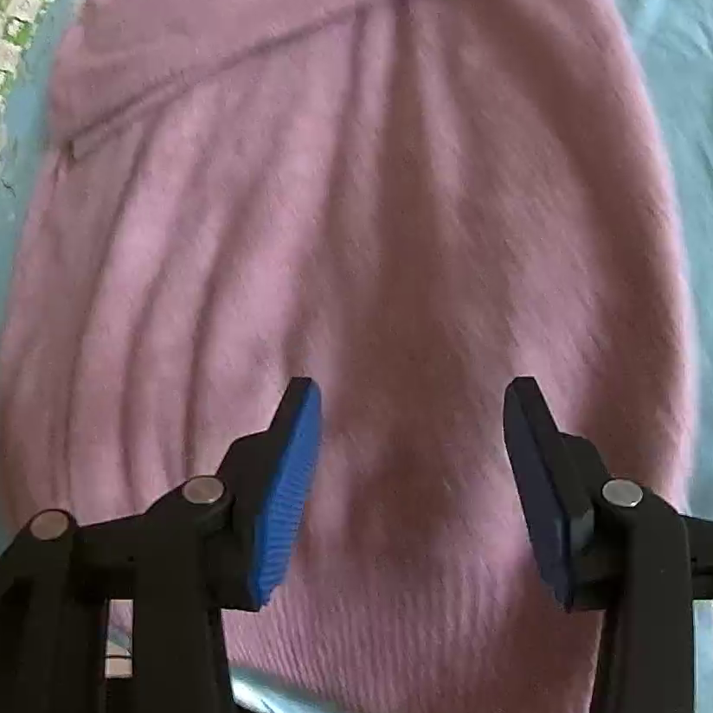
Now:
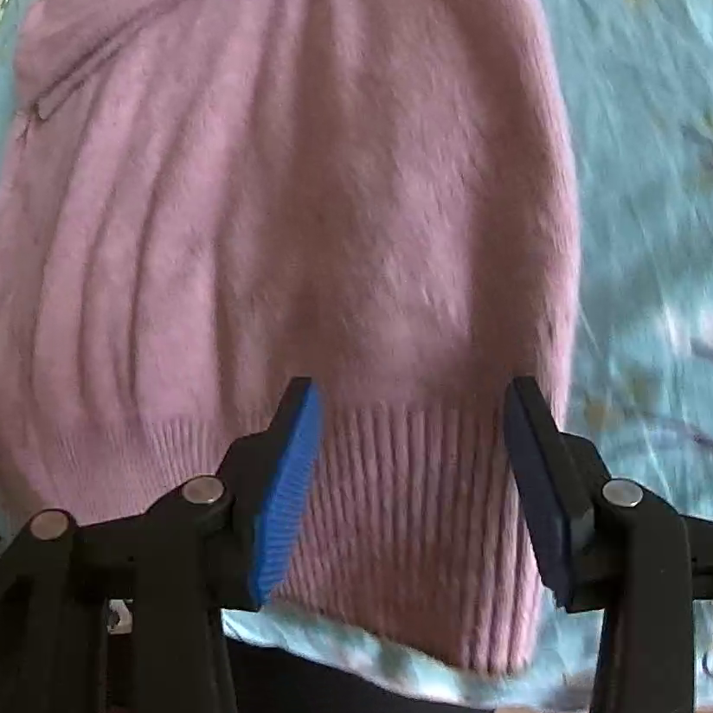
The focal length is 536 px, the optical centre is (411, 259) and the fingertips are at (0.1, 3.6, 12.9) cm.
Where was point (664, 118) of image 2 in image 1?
out of view
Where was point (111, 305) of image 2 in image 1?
[160, 397]
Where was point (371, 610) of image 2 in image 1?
out of view
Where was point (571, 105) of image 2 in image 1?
[693, 287]
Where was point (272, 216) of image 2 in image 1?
[354, 344]
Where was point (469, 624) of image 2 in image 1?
out of view
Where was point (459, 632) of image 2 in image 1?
out of view
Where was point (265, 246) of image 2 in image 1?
[347, 376]
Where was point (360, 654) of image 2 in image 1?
out of view
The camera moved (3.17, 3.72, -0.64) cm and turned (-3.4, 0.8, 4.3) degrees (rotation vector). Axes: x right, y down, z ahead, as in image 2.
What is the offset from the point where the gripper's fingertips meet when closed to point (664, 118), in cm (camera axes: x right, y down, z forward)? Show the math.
Match in image 1: out of view, so can't triangulate
Depth: about 12.9 cm
Right of the camera: about 6.8 cm
Down from the camera: about -3.8 cm
Offset = (right, down, depth) - fingertips = (6.8, -3.8, 12.9) - (0.1, 3.6, 12.9) = (6.7, -7.4, 0.0) cm
Would closing now pinch that exact spot? no
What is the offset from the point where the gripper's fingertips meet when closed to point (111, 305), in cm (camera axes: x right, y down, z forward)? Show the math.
Match in image 1: (160, 397)
Lens distortion: too large to triangulate
Depth: about 23.2 cm
Right of the camera: about -14.7 cm
Down from the camera: about 2.2 cm
Offset = (right, down, depth) - fingertips = (-14.7, 2.2, 23.2) - (0.1, 3.6, 12.9) = (-14.8, -1.4, 10.3) cm
Would closing now pinch that exact spot? no
